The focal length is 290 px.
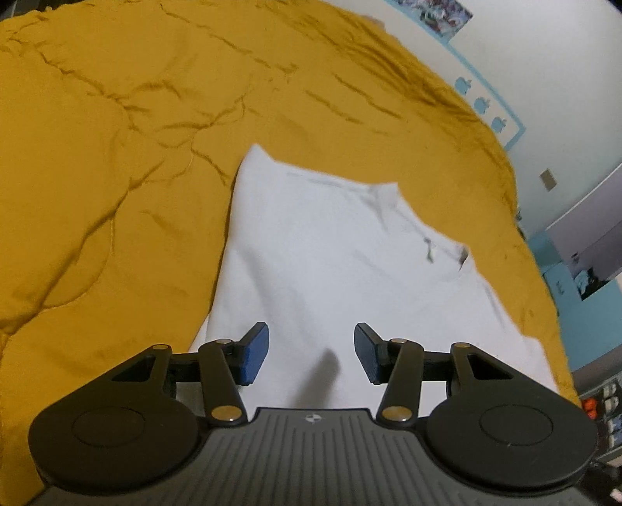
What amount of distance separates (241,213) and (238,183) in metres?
0.04

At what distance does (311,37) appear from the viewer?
0.87 meters

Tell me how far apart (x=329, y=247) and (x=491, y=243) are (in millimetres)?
558

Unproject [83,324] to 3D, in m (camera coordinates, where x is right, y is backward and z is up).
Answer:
(-0.123, -0.120, -0.032)

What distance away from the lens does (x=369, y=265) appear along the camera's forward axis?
29.4 cm

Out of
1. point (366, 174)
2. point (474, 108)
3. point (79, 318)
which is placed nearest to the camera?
point (79, 318)

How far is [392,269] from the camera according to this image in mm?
315

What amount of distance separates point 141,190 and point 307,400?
0.618 ft

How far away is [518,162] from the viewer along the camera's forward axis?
5.453 feet

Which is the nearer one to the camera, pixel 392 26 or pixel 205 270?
pixel 205 270

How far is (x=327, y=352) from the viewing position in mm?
207

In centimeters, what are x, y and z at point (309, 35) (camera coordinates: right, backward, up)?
(-1.4, -87.4, 87.9)

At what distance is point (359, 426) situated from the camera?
0.192ft

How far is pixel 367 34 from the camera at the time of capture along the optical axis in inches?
43.01

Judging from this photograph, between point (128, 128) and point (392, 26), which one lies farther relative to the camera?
point (392, 26)

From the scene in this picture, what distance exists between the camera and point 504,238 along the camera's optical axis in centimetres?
77.1

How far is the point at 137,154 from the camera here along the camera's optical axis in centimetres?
19.5

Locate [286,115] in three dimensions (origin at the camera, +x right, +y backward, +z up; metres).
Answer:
(-0.037, -0.370, 0.208)

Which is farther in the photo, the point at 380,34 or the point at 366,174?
the point at 380,34

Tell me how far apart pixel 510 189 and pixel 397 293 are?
5.146 feet

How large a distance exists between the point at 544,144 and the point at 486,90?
24.37 inches

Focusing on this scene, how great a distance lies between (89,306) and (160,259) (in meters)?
0.06

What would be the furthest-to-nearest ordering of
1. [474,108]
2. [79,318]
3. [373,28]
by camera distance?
[474,108] → [373,28] → [79,318]
